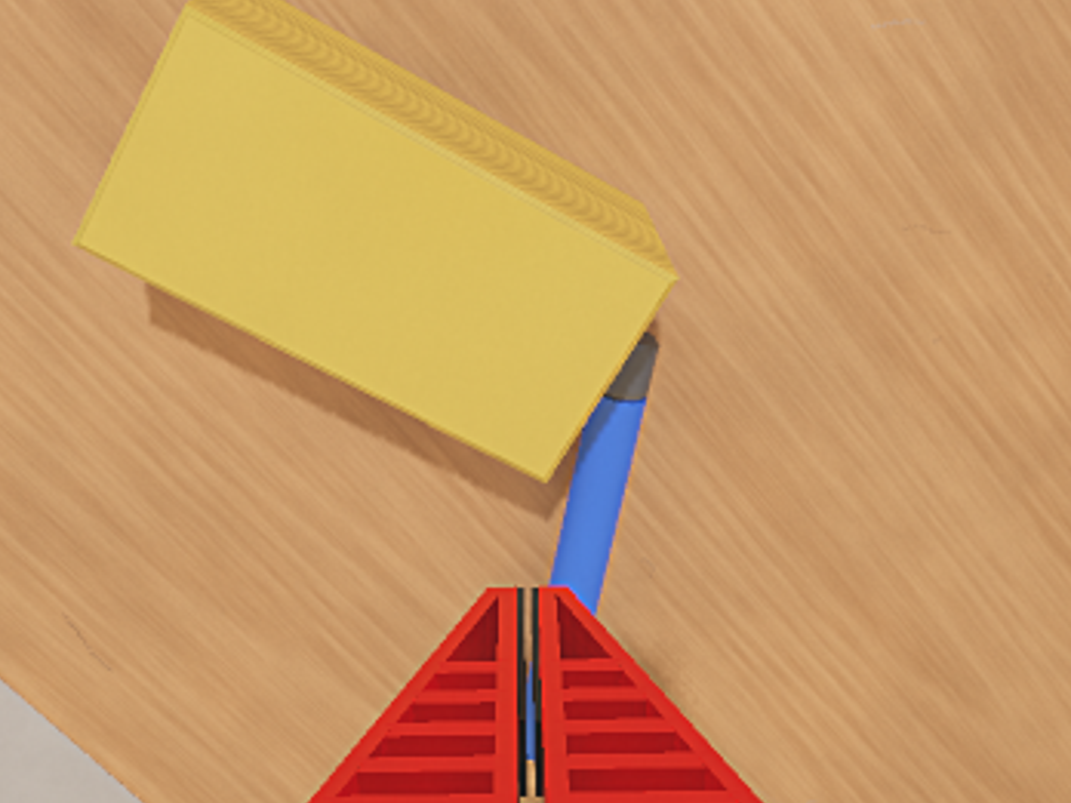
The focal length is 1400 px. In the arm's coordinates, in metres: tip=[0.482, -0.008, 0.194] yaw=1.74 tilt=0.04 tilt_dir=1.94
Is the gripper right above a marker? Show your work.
Marker: pixel (595, 503)
Where the gripper would land: (502, 328)
Offset right in the picture ≈ 0.021 m
Offset up in the picture ≈ -0.058 m
Picture right, in the arm's axes = (cos(yaw), sin(yaw)) = (cos(1.74), sin(1.74)) = (-0.168, 0.986)
Picture up, in the arm's axes = (-sin(yaw), cos(yaw)) = (-0.986, -0.168)
Move = offset right × picture right + offset up × picture up = 0.021 × (-0.168, 0.986) + (-0.058) × (-0.986, -0.168) = (0.054, 0.030) m
Target = tip + move = (0.482, -0.008) + (0.054, 0.030) = (0.536, 0.022) m
Length of the move = √(0.054² + 0.030²) = 0.062 m
Lined up (within 0.02 m)? 0.062 ≥ 0.02, so no
